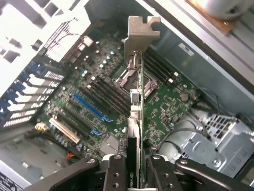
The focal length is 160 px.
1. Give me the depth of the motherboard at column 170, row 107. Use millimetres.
391 mm
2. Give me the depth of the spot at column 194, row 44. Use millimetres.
240 mm
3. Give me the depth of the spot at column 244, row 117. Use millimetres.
330 mm
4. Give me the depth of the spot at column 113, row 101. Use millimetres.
383 mm
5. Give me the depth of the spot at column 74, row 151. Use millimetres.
368 mm
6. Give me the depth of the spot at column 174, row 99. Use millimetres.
391 mm
